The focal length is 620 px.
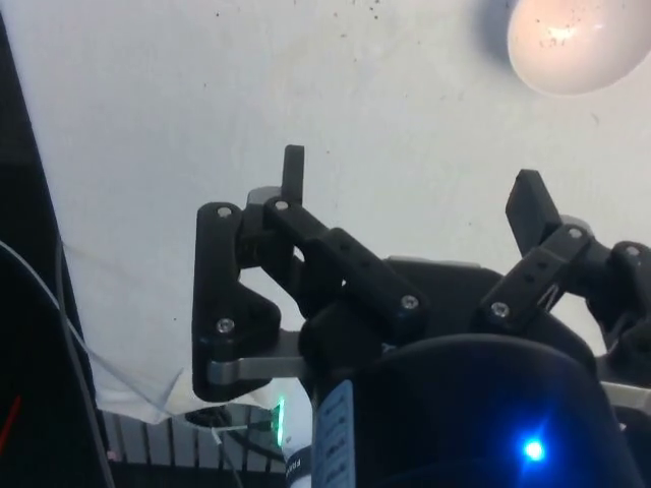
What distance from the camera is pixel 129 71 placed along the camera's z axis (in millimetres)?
564

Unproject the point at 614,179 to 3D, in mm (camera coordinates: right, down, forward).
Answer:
(293, -77, 637)

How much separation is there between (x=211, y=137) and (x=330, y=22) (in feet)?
0.54

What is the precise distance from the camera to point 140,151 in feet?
2.05

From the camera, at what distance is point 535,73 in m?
0.52

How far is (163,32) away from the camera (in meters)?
0.54

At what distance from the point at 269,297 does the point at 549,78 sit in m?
0.41

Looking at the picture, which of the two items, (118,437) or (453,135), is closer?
(453,135)

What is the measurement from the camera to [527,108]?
0.58 meters

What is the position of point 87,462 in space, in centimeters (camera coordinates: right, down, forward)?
(-41.6, 36.0, 108.4)

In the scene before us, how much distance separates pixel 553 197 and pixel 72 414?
0.87 metres

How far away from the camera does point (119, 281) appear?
752 mm

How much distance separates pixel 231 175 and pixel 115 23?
7.00 inches

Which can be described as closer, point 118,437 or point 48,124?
point 48,124

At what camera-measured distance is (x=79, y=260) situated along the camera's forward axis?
72.8 centimetres

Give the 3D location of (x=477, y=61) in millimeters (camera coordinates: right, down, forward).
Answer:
(133, -172, 552)

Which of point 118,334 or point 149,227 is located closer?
point 149,227

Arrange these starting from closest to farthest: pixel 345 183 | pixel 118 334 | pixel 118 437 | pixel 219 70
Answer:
1. pixel 219 70
2. pixel 345 183
3. pixel 118 334
4. pixel 118 437

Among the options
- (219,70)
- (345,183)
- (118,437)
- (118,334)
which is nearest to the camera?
(219,70)

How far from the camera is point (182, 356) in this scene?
85.2 cm

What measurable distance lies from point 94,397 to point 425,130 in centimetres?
65.1

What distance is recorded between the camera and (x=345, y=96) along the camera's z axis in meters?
0.58

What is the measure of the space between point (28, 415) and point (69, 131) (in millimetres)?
681
